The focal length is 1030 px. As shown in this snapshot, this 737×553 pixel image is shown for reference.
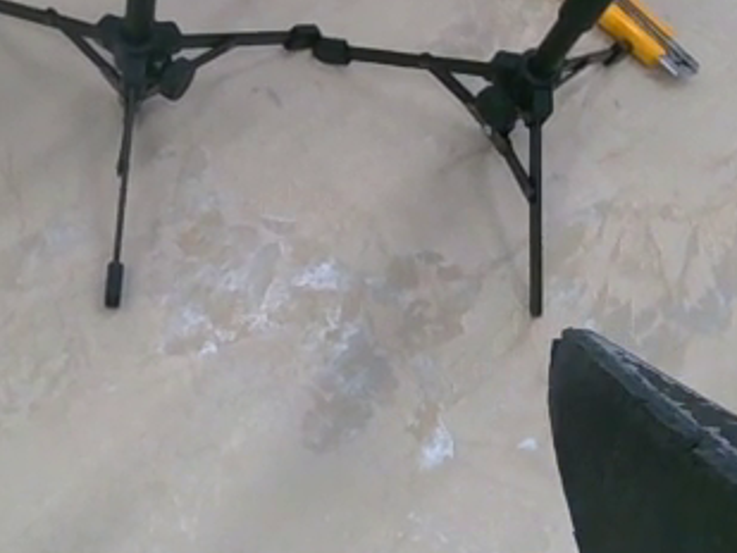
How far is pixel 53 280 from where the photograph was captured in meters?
0.495

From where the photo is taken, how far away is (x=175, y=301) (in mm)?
507

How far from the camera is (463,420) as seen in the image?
0.522 m

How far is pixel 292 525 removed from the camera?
0.482m

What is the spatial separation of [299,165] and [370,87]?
6.9 centimetres

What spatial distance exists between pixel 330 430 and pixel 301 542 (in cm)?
5.4

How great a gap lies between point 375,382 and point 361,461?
0.040 metres

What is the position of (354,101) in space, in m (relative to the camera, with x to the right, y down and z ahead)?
(-0.009, -0.099, 0.575)

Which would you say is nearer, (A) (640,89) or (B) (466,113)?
(B) (466,113)

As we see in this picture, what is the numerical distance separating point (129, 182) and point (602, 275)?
0.260 metres

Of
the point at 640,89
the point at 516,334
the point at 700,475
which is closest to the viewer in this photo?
the point at 700,475

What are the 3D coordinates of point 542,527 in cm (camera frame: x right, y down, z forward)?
(8.2, 11.9, 51.2)

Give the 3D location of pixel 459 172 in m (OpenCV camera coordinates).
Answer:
(0.050, -0.058, 0.575)

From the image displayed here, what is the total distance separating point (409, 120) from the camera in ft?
1.901

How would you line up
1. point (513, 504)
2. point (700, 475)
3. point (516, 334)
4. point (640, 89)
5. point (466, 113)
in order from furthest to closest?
point (640, 89) > point (466, 113) > point (516, 334) > point (513, 504) > point (700, 475)

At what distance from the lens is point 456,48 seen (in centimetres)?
60.6

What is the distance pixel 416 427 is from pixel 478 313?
0.234ft

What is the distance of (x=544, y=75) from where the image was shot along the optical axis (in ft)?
1.684

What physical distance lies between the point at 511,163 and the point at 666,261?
0.106 metres

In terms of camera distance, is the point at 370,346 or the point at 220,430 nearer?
the point at 220,430

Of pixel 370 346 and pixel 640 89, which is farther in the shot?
pixel 640 89

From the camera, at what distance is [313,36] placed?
0.574 meters

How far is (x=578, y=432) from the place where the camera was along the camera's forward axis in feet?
0.450
